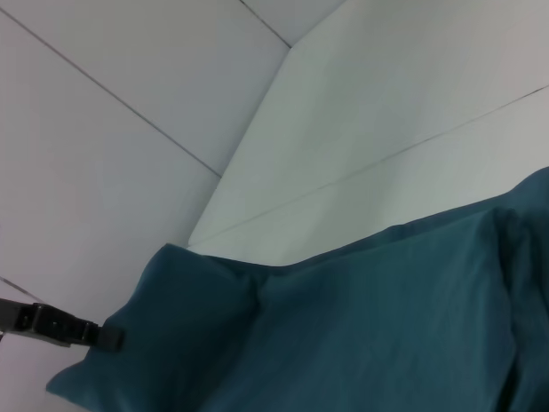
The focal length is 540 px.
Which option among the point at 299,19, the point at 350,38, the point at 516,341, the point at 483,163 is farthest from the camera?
the point at 299,19

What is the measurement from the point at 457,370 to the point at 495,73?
1.028 feet

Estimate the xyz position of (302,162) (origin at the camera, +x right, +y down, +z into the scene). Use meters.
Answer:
(0.041, -0.065, 0.795)

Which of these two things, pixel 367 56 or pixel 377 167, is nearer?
pixel 377 167

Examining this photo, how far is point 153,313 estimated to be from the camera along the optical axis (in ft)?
1.755

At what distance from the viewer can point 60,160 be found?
39.28 inches

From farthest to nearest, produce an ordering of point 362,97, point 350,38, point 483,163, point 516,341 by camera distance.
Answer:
point 350,38, point 362,97, point 483,163, point 516,341

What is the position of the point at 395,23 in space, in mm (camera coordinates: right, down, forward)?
(187, -282, 835)

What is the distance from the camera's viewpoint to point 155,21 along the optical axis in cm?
114.7

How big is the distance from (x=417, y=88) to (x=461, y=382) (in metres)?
0.400

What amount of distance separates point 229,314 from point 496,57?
14.74 inches

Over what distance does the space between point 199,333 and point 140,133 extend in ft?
2.091

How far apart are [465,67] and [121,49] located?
748 mm

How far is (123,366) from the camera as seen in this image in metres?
0.507

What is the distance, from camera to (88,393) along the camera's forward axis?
48.7cm

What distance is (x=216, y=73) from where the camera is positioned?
1207mm

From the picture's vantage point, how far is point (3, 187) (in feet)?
3.082

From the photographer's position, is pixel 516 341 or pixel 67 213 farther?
pixel 67 213

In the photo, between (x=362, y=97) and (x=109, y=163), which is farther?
(x=109, y=163)

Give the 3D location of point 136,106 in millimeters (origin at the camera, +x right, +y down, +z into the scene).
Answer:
(-279, -200, 1094)

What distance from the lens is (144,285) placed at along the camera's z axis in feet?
1.784

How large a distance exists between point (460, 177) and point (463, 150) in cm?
3.5

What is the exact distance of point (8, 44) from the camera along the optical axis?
0.980 meters
